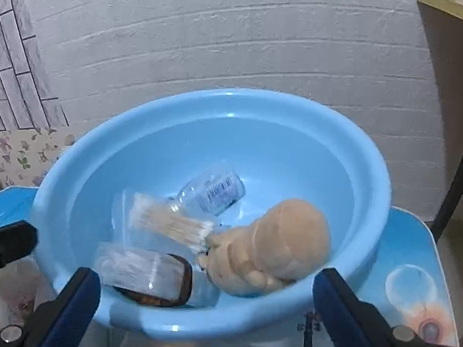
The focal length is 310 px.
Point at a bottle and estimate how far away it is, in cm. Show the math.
Pixel: (217, 188)
Edge pixels: (198, 177), (222, 212)
Size in pixels = √((222 - 198)² + (212 - 177)²) = 42 px
Physical size ≈ 3.9 cm
Distance = focal length · physical size / size in pixels = 310 · 3.9 / 42 = 28.8 cm
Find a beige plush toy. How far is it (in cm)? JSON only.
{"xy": [264, 255], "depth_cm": 15.2}
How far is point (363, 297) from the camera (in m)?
0.205
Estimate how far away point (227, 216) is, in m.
0.275
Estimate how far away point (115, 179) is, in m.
0.280
